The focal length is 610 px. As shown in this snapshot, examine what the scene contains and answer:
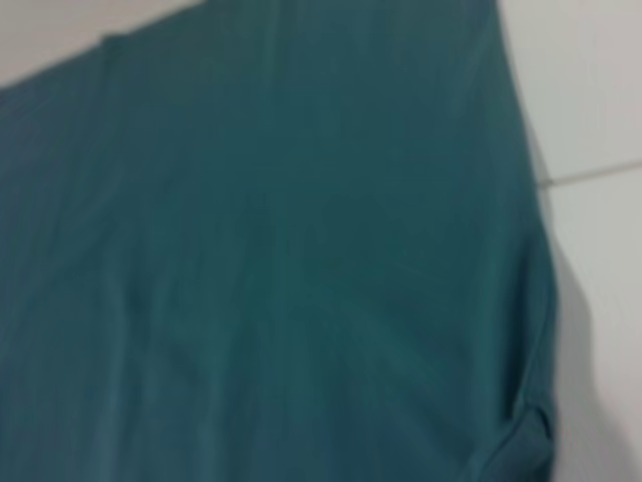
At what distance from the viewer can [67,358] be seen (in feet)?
1.279

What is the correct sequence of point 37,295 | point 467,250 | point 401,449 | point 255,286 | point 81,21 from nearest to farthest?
point 401,449 → point 467,250 → point 255,286 → point 37,295 → point 81,21

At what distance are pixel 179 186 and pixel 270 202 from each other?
3.43 inches

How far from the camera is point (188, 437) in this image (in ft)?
1.044

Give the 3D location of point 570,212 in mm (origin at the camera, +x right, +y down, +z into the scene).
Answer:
(118, -15, 298)

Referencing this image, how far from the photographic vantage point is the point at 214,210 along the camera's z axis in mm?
409

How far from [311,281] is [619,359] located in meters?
0.158

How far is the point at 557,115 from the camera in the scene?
13.11 inches

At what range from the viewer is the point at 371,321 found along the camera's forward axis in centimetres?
30.8

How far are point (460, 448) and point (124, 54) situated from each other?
0.496 meters

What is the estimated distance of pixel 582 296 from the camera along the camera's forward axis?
27.2 cm

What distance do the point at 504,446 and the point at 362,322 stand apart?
0.303 feet

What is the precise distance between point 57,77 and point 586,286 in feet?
1.834

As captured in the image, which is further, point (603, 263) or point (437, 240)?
point (437, 240)

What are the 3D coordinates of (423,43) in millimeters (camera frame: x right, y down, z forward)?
(65, -134, 413)

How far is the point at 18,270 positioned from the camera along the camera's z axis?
0.467 meters

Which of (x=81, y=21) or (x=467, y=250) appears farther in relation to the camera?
(x=81, y=21)

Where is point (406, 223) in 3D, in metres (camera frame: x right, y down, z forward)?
(0.044, -0.011, 0.334)

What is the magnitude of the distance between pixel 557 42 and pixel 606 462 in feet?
0.795

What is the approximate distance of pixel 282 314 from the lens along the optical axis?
335 millimetres

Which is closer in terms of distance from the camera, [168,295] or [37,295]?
[168,295]

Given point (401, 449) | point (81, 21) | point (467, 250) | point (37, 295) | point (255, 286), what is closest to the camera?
point (401, 449)

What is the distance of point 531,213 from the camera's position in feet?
0.999
